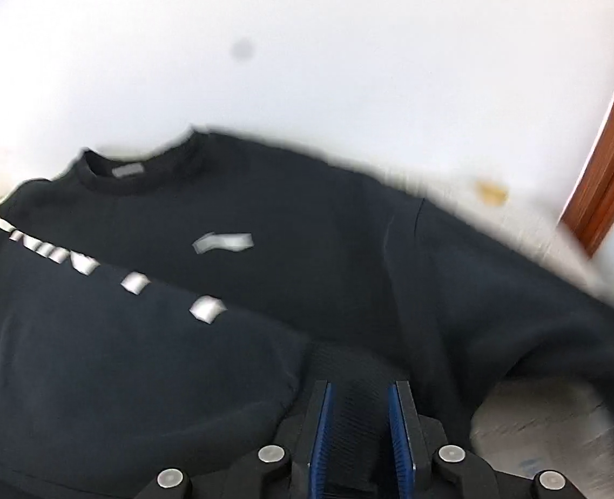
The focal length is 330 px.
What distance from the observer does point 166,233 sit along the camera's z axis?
0.276m

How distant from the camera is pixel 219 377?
0.159m

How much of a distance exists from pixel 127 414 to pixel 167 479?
108mm

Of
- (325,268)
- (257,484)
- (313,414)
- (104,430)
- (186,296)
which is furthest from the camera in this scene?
(325,268)

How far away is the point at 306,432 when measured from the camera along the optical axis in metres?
0.082

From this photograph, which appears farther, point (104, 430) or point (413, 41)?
point (413, 41)

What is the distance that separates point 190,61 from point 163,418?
33.9cm

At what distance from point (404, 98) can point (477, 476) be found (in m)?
0.364

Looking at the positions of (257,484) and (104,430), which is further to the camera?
(104,430)

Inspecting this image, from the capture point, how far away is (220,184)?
0.328m

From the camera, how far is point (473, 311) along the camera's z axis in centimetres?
16.9

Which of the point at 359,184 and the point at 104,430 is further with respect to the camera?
the point at 359,184

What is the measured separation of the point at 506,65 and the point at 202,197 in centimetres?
36.0

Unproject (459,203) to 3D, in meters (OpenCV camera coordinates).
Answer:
(0.168, -0.056, 0.346)

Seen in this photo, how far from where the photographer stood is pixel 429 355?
0.155 metres

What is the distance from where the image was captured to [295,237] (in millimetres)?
268

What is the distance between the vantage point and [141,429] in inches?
5.43

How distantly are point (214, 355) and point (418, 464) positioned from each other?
13.1cm

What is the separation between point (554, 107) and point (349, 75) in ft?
0.855

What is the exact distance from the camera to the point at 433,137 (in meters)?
0.361

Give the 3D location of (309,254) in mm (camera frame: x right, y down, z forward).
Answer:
(2, 3, 252)

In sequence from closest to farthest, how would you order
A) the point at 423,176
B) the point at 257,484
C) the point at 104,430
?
the point at 257,484 < the point at 104,430 < the point at 423,176

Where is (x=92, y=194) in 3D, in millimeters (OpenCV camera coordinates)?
(-244, -72, 320)
